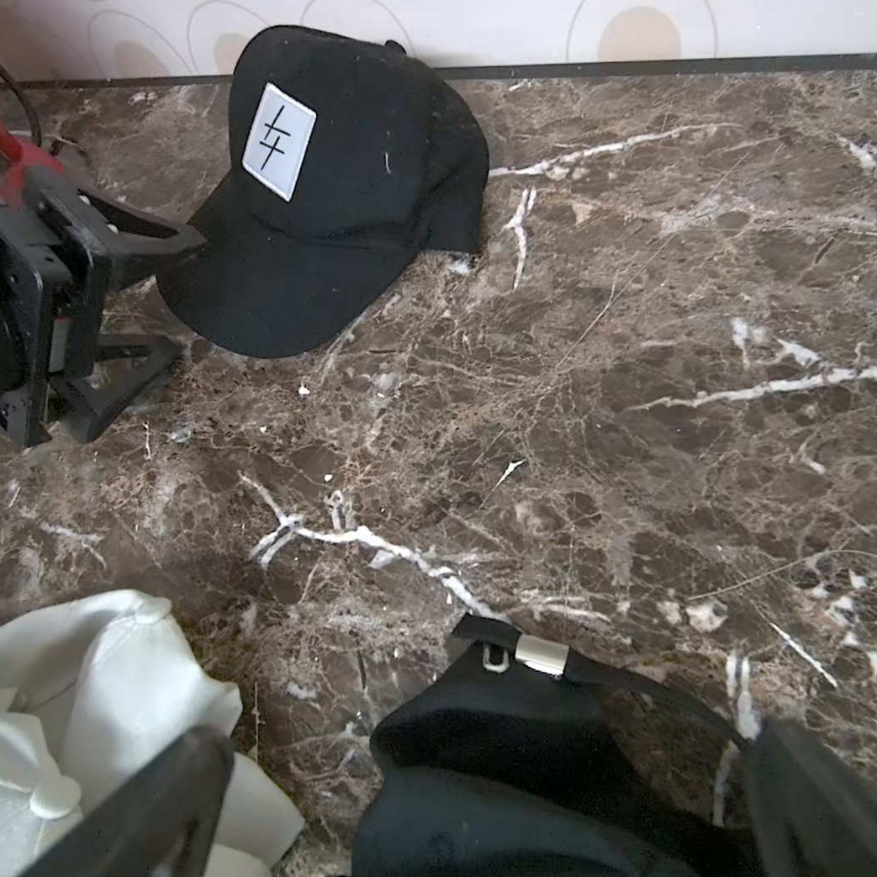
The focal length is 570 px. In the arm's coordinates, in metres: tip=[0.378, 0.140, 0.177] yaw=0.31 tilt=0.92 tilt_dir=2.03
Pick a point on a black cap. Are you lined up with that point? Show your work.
Black cap: at (356, 176)
Where the gripper would land if lowered vertically: (565, 732)
Offset right in the picture: about -0.103 m
Offset up in the picture: about 0.267 m
Picture right, in the arm's axes = (cos(yaw), sin(yaw)) = (cos(0.31), sin(0.31)) = (0.952, 0.305)
Picture up, in the arm's axes = (-sin(yaw), cos(yaw)) = (-0.305, 0.952)
Move = offset right * picture right + offset up * picture up = -0.103 * (0.952, 0.305) + 0.267 * (-0.305, 0.952) = (-0.179, 0.223) m
Target = tip + move = (0.378, 0.140) + (-0.179, 0.223) = (0.199, 0.363) m
Length of the move = sqrt((-0.179)^2 + 0.223^2) = 0.286 m
Lined up (within 0.02 m)? 0.286 >= 0.02, so no
